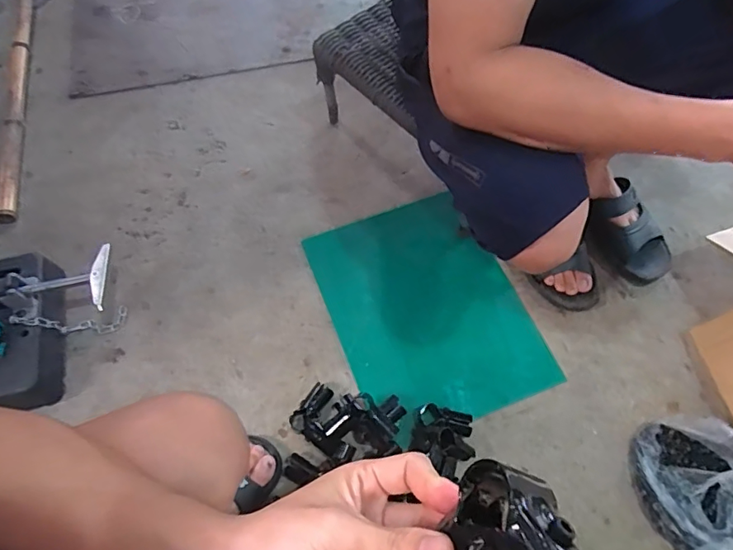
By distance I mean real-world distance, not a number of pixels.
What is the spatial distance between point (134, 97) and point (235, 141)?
0.265m

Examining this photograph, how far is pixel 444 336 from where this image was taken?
85.6 cm

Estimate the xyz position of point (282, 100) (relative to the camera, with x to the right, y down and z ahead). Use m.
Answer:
(-0.183, -0.380, 1.081)

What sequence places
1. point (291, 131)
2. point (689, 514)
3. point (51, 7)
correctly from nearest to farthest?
1. point (689, 514)
2. point (291, 131)
3. point (51, 7)

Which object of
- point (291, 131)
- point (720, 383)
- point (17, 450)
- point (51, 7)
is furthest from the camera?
point (51, 7)

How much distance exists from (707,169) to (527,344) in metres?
0.518

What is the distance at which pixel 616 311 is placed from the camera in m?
0.882

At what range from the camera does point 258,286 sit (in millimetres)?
881

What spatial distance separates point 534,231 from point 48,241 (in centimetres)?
86.5

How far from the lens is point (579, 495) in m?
0.763

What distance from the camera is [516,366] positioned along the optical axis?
0.835 m

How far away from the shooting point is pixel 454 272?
2.909 ft

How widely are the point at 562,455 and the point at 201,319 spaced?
0.621 meters

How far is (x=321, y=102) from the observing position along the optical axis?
1.068 meters

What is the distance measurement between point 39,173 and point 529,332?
989mm

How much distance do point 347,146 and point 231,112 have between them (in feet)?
0.866

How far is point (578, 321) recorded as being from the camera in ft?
2.881

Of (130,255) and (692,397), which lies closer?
(692,397)

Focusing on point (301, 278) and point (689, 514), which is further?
point (301, 278)

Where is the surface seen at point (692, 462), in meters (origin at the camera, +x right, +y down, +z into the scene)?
(0.477, 0.274, 0.757)

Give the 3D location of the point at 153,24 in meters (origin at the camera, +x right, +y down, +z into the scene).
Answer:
(-0.501, -0.588, 1.155)

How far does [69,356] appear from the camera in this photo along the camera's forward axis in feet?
2.722

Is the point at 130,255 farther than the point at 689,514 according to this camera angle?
Yes
